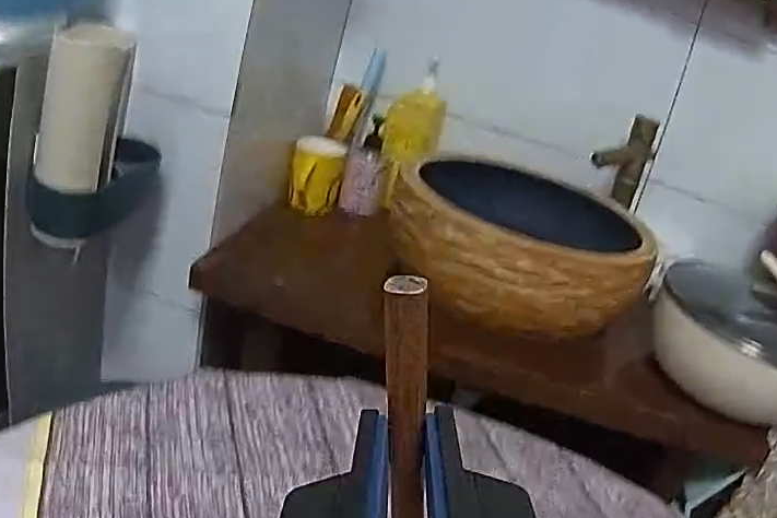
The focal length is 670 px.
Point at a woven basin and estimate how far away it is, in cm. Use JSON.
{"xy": [517, 250], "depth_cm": 76.3}
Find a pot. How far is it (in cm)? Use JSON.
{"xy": [736, 344], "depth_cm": 72.2}
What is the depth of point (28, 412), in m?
0.802
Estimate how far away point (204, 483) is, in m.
0.489
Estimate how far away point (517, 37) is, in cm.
108.1
